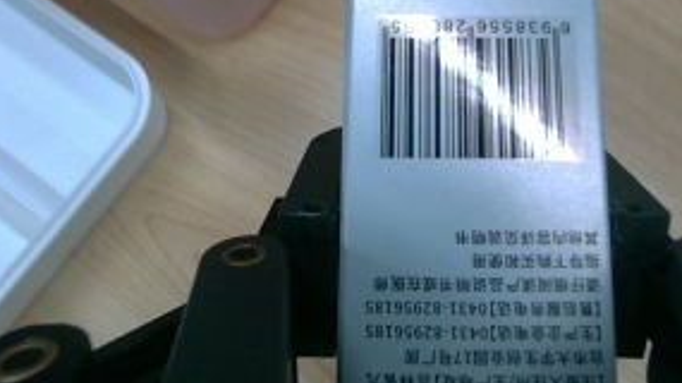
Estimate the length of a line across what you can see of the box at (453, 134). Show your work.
Physical span: about 3.6 cm
Opposite edges: (345, 134), (601, 134)
Span in pixels = 601 - 345 = 256 px
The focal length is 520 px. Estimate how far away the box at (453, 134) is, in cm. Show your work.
Depth = focal length * physical span / span in pixels = 520 * 3.6 / 256 = 7.3 cm
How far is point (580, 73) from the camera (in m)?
0.075
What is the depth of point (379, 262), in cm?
7.1
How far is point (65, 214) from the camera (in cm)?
19.9
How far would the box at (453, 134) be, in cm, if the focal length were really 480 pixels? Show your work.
Depth = focal length * physical span / span in pixels = 480 * 3.6 / 256 = 6.8 cm
